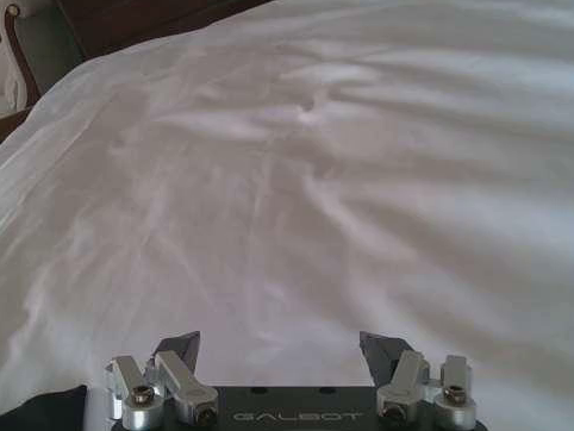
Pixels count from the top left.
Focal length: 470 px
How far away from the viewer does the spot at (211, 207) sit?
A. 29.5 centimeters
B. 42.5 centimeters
B
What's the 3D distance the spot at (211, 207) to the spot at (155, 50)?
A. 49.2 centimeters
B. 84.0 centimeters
B
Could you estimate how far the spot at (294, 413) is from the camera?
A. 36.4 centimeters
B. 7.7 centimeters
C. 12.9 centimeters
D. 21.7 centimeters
C
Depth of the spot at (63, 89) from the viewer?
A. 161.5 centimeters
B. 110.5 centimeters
B
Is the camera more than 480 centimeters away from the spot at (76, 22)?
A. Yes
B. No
B
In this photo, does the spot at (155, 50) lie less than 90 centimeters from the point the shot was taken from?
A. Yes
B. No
B
